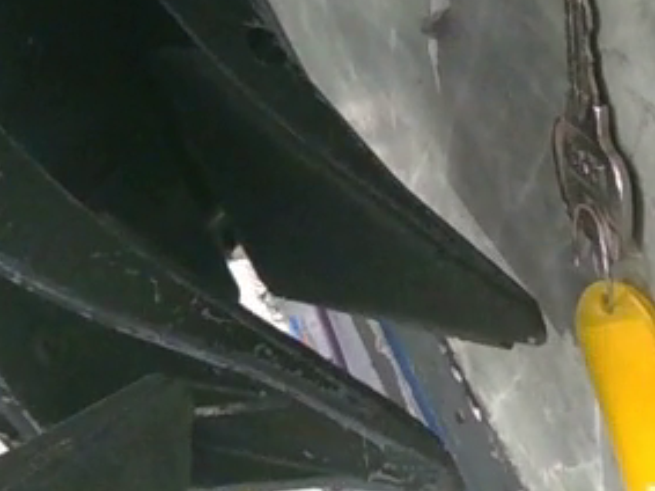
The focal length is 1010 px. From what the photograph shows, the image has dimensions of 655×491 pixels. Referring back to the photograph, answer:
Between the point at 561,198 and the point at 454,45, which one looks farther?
the point at 454,45

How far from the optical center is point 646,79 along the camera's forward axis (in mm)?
136

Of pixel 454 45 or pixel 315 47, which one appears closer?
pixel 454 45

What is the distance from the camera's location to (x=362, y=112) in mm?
336

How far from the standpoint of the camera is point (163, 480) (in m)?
0.141

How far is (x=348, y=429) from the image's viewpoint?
0.607 ft

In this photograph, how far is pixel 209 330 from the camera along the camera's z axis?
17.7 cm

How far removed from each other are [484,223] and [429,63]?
40 mm

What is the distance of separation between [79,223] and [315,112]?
5.4 centimetres

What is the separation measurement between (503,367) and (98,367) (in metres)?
0.105

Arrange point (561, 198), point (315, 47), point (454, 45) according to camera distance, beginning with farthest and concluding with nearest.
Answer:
point (315, 47) → point (454, 45) → point (561, 198)

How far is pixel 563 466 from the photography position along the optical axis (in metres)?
0.235

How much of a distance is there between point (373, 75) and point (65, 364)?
13.9 cm

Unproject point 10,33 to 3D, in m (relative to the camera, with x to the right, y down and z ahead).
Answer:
(-0.056, -0.038, 0.193)

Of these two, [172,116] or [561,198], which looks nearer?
[561,198]

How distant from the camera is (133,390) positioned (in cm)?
14.0

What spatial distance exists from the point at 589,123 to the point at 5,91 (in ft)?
0.348

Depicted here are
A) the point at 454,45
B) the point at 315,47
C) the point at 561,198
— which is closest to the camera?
the point at 561,198

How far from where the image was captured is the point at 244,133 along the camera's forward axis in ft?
0.678

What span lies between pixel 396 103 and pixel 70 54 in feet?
0.346

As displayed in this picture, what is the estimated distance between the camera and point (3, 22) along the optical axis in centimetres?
19.1

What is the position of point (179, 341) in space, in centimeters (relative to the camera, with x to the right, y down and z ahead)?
(-2.4, 1.6, 17.6)

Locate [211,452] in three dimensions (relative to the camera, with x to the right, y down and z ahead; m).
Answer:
(-0.023, 0.042, 0.208)
